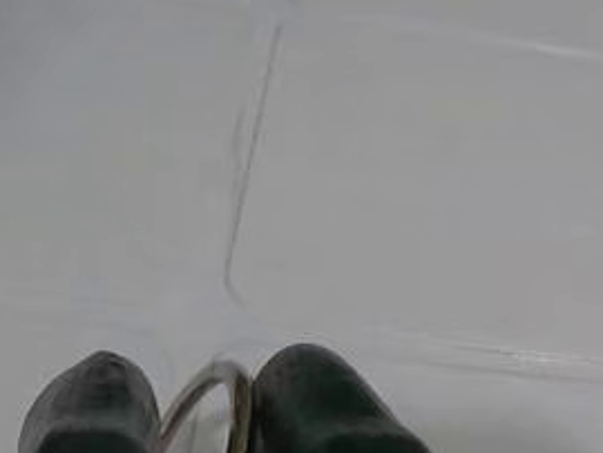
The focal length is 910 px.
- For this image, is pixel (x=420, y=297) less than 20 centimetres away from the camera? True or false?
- true
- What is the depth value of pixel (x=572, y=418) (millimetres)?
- 149 millimetres
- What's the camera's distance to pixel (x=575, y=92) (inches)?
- 8.8 inches
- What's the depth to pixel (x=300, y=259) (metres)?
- 0.160 metres
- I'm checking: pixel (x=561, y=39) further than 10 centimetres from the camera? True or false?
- true
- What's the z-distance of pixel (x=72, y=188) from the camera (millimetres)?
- 160 millimetres
